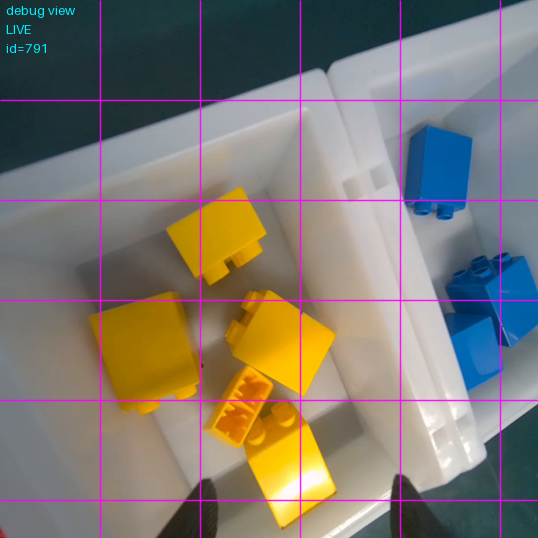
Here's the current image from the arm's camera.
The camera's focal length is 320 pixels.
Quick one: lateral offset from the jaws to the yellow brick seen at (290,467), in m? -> 0.004 m to the left
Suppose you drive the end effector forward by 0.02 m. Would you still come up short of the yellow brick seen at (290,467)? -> yes
